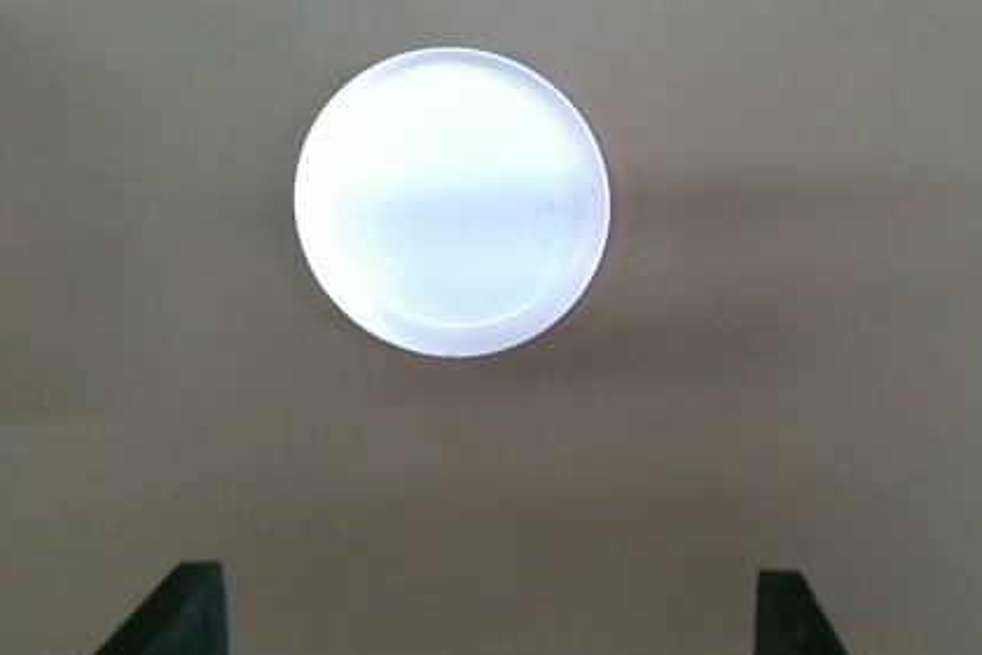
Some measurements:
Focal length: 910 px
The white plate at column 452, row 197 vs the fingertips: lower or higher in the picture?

The white plate at column 452, row 197 is higher in the picture.

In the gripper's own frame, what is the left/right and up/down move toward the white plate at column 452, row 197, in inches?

Go 2.0 inches to the left and 2.1 inches up.

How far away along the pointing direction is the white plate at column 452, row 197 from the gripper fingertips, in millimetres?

Looks like 394 millimetres.

